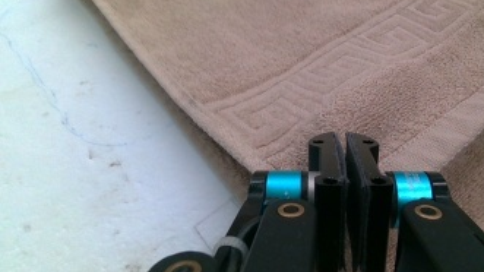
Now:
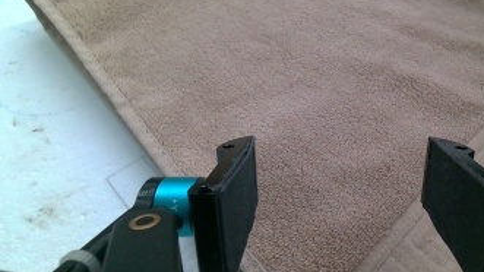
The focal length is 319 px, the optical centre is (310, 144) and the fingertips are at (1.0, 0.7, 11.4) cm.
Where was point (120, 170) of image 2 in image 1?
[209, 216]
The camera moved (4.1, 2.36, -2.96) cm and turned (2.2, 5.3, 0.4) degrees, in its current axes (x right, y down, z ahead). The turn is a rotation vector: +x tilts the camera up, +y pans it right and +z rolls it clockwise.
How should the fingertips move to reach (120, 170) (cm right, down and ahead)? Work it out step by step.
Match in image 1: (209, 216)
Lens distortion: small
With the camera's turn undone = (209, 216) rotated by (-2.2, -5.3, -0.4) degrees = (175, 233)
Parallax in y = 233 - 170 = 63 px
Pixels from centre = 233 - 144 = 89 px
Depth = (focal length * move down - pixels from centre * move ahead) / parallax = (319 * 2.36 - 89 * (-2.96)) / 63 = (752.84 - (-263.44)) / 63 = 1016.28 / 63 = 16.1 cm
Right of the camera = (x - centre x) * depth / focal length = (120 - 310) * 16.1 / 319 = -9.6 cm
Down from the camera = (y - centre y) * depth / focal length = (170 - 144) * 16.1 / 319 = 1.3 cm
Offset = (right, down, depth) - fingertips = (-9.6, 1.3, 16.1) - (1.0, 0.7, 11.4) = (-10.6, 0.6, 4.7) cm
Between the fingers? no
